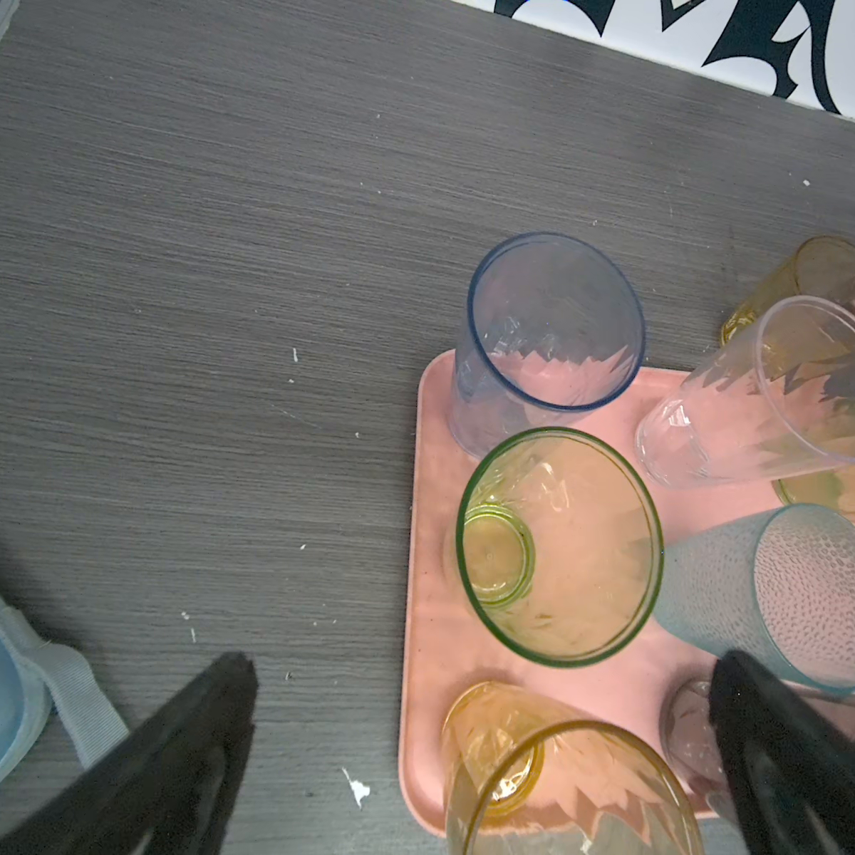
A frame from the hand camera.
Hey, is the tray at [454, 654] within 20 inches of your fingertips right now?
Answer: yes
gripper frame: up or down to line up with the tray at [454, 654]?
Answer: down
